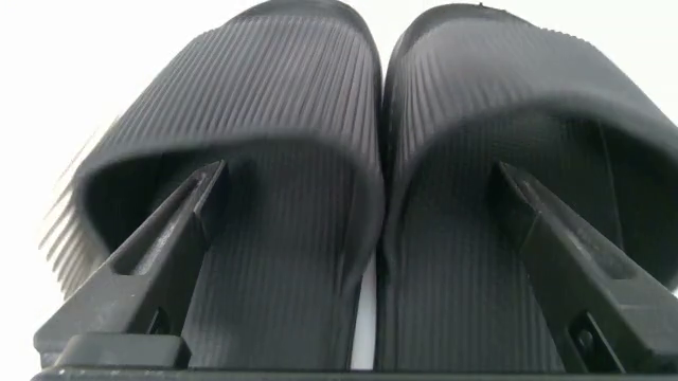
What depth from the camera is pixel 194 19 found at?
8.24 inches

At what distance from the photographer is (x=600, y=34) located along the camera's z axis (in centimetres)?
20.8

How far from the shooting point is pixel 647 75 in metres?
0.196

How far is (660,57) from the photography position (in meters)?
0.200

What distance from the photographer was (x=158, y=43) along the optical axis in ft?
0.657

